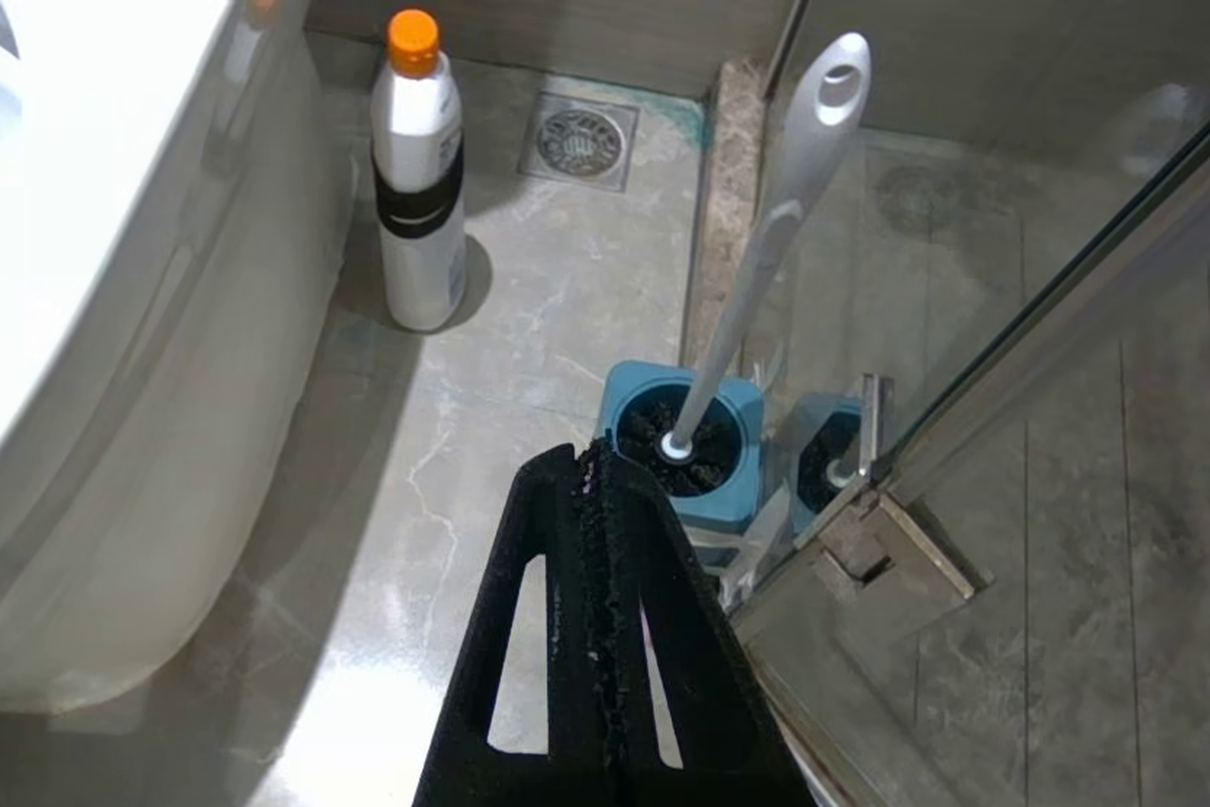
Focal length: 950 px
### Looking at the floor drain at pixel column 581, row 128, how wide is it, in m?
Approximately 0.099 meters.

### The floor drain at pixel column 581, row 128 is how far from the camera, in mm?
Approximately 918 millimeters.

